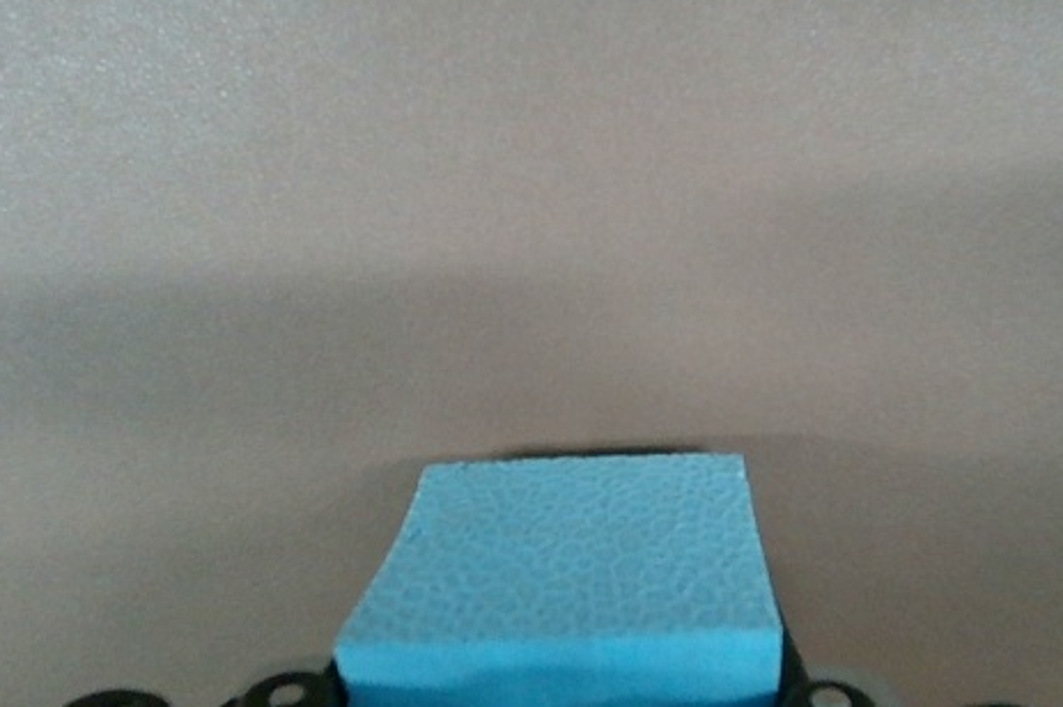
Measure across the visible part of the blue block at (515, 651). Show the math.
Actual span: about 5.6 cm
Edge pixels: (336, 651), (779, 651)
Apparent span = 779 - 336 = 443 px
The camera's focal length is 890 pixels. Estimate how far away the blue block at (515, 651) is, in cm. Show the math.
Distance = focal length * actual span / apparent span = 890 * 5.6 / 443 = 11.3 cm
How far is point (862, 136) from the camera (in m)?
0.171
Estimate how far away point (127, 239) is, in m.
0.174
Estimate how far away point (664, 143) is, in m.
0.171
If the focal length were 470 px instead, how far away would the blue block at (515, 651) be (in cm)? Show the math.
Distance = focal length * actual span / apparent span = 470 * 5.6 / 443 = 5.9 cm
